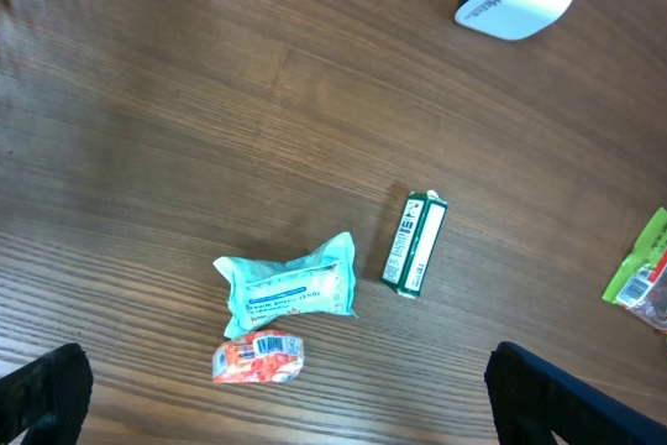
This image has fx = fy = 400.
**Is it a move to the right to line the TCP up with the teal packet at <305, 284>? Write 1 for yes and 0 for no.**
1

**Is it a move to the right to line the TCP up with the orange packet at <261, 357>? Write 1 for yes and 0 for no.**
0

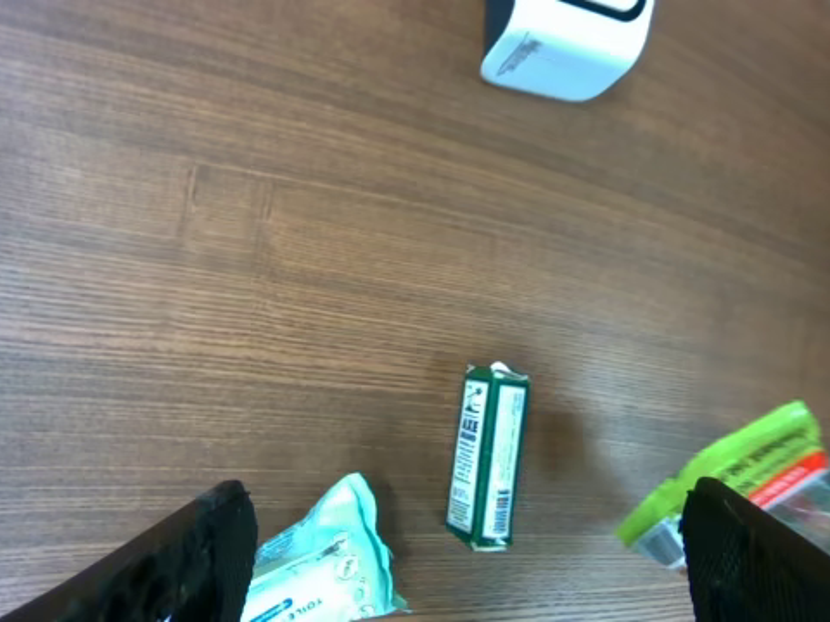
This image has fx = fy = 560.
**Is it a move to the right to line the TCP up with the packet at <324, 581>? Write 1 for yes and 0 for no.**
0

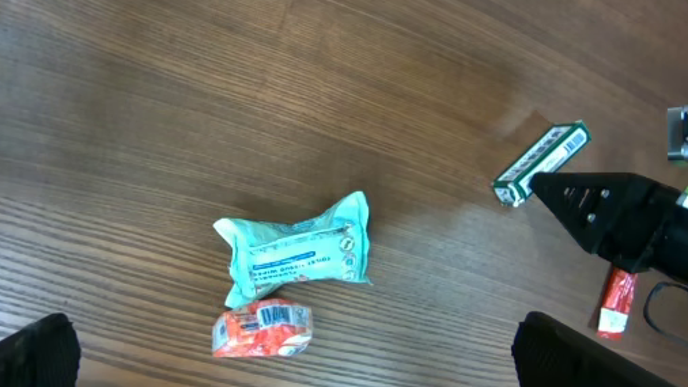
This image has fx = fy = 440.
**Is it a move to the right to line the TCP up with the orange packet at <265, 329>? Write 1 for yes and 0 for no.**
0

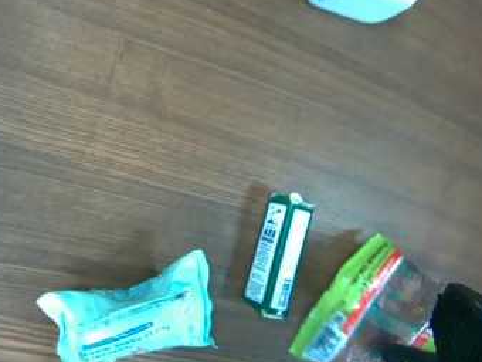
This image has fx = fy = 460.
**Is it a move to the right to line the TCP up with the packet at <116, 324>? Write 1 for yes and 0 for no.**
0

